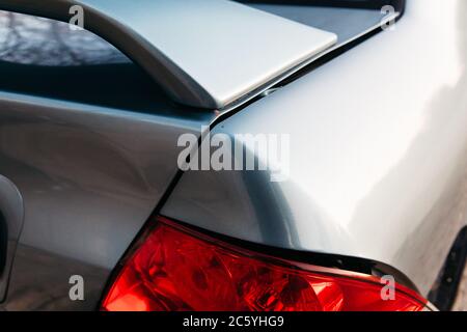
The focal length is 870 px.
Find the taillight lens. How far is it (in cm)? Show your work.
Position in the image: (239, 279)
Endpoints: (124, 270), (426, 301)
Span in pixels = sqrt((426 - 124)^2 + (301 - 270)^2) = 304 px
Real span ≈ 32.0 cm
Distance from the camera = focal length * real span / span in pixels = 870 * 32.0 / 304 = 91.6 cm
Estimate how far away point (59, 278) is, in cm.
99.4
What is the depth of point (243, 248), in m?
0.899
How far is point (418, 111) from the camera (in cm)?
113.0
